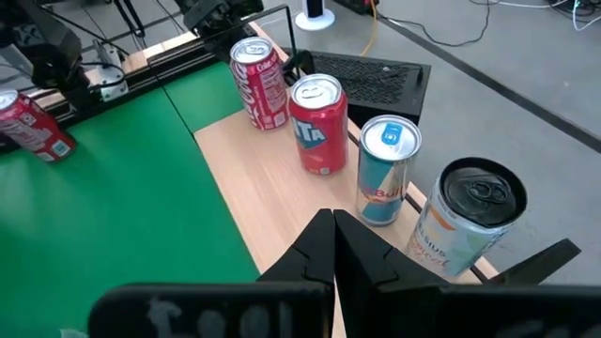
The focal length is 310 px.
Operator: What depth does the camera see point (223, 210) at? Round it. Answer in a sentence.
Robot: The range from the camera to point (223, 210) is 18 inches.
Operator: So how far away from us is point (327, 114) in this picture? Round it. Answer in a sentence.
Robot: The picture puts point (327, 114) at a depth of 13 inches.
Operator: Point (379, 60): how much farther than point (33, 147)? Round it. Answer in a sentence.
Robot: The depth of point (379, 60) minus the depth of point (33, 147) comes out to 21 inches.
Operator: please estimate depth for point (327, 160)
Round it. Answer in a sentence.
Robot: Relative to the camera, point (327, 160) sits at a depth of 15 inches.
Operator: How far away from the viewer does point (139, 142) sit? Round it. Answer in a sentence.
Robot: Seen from the camera, point (139, 142) lies at a depth of 22 inches.
